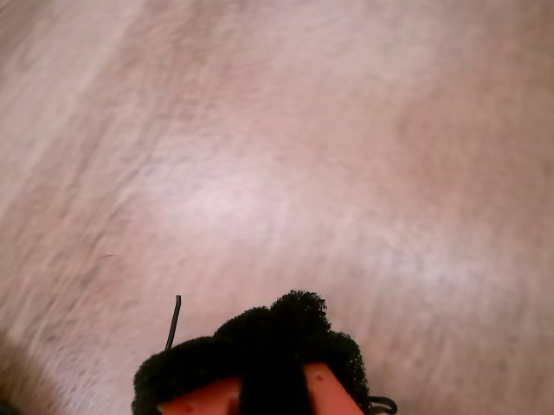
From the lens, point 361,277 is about 13 centimetres away.
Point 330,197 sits 14 centimetres from the camera.
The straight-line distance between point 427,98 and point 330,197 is 7 centimetres.
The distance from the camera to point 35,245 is 15 centimetres.
